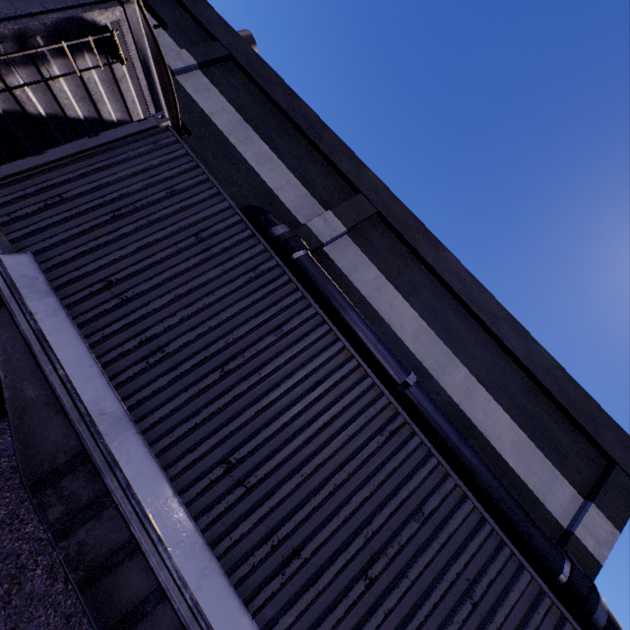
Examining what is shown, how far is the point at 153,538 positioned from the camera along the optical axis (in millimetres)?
2727

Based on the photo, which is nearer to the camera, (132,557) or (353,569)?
(132,557)

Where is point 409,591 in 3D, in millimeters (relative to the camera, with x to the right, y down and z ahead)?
(923, 2710, 3092)

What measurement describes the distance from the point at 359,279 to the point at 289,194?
3.81 metres

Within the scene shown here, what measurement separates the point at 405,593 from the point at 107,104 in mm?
8760

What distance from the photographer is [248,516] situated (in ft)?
10.1

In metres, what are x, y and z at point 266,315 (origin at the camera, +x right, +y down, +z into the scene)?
(-0.60, 0.01, 3.89)

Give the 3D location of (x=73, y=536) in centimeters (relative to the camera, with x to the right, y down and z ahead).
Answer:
(-212, 194, 276)

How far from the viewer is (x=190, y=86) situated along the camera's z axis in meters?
11.9

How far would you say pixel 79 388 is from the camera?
122 inches

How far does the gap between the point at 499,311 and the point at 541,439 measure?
12.5ft

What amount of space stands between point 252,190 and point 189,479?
9401mm

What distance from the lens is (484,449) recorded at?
8.52 m

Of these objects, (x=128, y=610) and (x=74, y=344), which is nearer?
(x=128, y=610)

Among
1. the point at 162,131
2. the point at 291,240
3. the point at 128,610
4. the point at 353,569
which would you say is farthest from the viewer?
the point at 291,240

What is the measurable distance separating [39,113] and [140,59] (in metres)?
1.99

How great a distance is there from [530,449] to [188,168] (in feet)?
34.7

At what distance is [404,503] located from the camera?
3.38 m

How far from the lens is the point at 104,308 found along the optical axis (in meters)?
3.60

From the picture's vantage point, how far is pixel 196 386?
11.3 feet

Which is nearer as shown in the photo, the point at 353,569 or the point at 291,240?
the point at 353,569

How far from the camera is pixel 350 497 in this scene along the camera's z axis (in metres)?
3.30

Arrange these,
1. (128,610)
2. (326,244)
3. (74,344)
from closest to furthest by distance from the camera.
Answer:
(128,610), (74,344), (326,244)
